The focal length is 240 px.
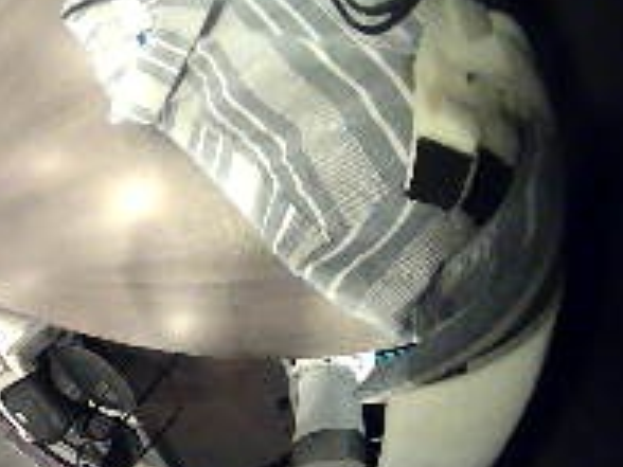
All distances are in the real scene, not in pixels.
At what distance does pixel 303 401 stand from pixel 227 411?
1.661 m

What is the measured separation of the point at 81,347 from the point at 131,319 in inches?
36.23

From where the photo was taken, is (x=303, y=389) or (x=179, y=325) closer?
(x=179, y=325)

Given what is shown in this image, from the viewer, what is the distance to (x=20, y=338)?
1.794 feet

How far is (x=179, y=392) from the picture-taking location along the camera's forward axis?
140.7 centimetres

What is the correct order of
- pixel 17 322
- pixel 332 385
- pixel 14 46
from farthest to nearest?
pixel 17 322 > pixel 332 385 > pixel 14 46

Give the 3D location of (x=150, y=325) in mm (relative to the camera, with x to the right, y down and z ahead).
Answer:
(-166, 113, 223)

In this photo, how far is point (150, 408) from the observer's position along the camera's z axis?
149.6 centimetres

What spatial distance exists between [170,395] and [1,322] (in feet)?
4.578

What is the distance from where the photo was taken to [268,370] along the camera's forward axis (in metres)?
1.341

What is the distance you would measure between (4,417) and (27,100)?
3.820 metres

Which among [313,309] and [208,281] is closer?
[208,281]

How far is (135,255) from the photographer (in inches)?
7.47

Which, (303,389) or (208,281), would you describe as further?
(303,389)

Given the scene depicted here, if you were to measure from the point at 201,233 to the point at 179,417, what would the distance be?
220.5cm

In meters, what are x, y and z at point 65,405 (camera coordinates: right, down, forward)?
(-1.044, 0.995, 0.619)

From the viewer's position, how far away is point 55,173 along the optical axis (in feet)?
0.461

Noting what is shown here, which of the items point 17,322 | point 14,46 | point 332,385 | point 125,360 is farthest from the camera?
point 125,360

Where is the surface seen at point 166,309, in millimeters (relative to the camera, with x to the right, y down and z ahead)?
(-140, 86, 217)

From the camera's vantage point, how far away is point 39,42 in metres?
0.087

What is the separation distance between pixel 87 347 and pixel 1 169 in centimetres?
171.7

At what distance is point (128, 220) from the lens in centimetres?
17.7

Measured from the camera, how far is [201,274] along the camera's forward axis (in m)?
0.207
